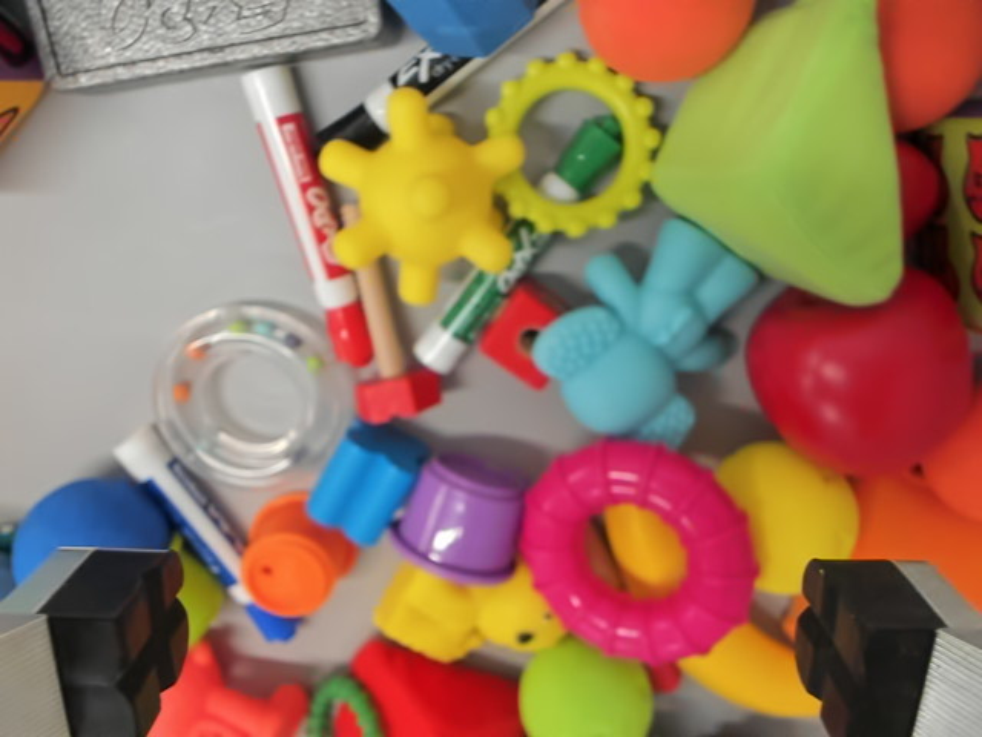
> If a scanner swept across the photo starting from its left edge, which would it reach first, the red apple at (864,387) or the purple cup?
The purple cup
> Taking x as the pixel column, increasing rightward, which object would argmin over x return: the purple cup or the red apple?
The purple cup
